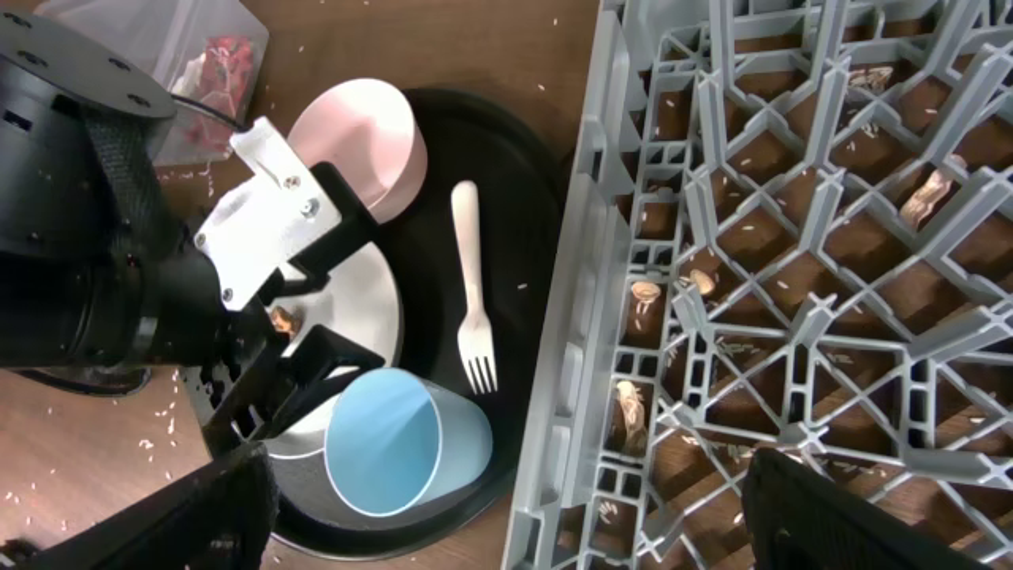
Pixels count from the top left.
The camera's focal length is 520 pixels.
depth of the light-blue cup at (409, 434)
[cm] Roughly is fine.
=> 34 cm.
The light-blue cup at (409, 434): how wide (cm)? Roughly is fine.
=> 9 cm.
